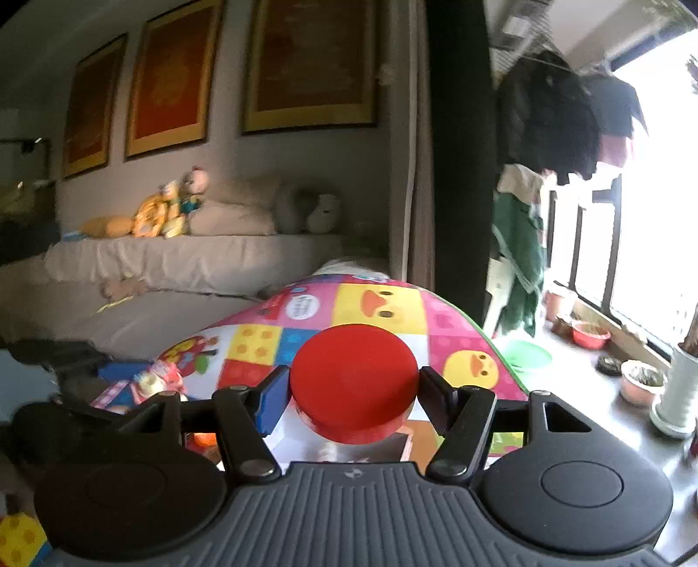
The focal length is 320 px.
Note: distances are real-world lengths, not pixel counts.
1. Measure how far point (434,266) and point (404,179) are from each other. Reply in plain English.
They're about 1.1 ft apart.
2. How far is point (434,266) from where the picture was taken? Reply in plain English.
Roughly 3.5 ft.
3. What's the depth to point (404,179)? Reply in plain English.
It's 2.9 ft away.
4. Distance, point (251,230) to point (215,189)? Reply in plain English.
I'd say 1.2 ft.
